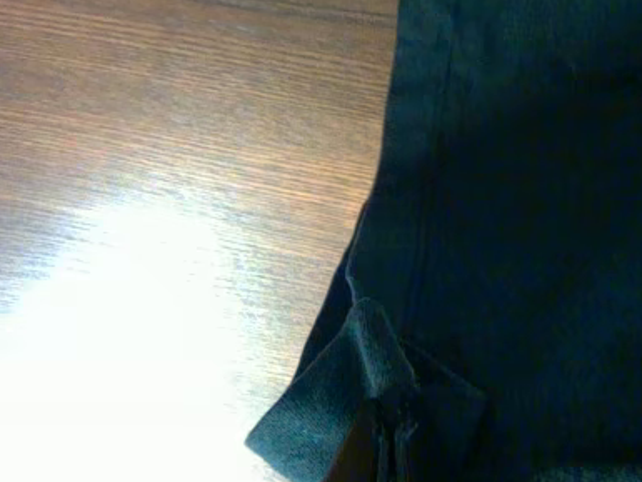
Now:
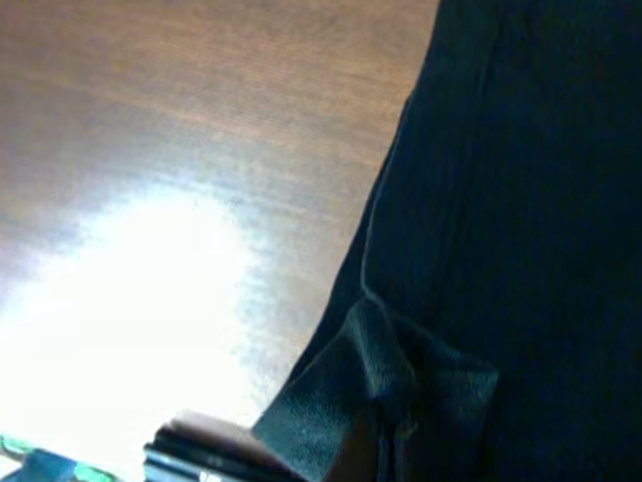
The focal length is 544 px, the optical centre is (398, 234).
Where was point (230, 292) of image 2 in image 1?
[161, 388]
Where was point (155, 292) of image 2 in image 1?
[82, 392]
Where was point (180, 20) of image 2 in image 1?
[71, 116]
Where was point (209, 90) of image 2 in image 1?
[111, 187]
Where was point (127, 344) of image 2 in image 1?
[59, 444]
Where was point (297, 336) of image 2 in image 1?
[236, 427]
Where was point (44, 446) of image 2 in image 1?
out of view
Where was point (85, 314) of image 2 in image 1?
[11, 417]
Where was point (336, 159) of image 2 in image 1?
[254, 250]
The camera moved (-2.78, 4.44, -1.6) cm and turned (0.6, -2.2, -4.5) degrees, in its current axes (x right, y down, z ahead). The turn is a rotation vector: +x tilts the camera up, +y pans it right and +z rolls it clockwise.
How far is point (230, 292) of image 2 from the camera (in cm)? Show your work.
Same point in image 1: (161, 388)
Lens distortion: small
Without the rotation = (161, 388) rotated by (-0.6, 2.2, 4.5) degrees = (173, 374)
Disparity in y = 374 − 292 = 82 px
Pixels from centre = 374 − 234 = 140 px
Depth = (focal length × move down − pixels from centre × move ahead) / disparity = (544 × 4.44 − 140 × (-1.6)) / 82 = (2415.36 − (-224)) / 82 = 2639.36 / 82 = 32.2 cm
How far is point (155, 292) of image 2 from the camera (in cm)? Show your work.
Same point in image 1: (82, 392)
Lens distortion: small
Without the rotation = (82, 392) rotated by (-0.6, 2.2, 4.5) degrees = (97, 371)
Disparity in y = 371 − 292 = 79 px
Pixels from centre = 371 − 234 = 137 px
Depth = (focal length × move down − pixels from centre × move ahead) / disparity = (544 × 4.44 − 137 × (-1.6)) / 79 = (2415.36 − (-219.2)) / 79 = 2634.56 / 79 = 33.3 cm
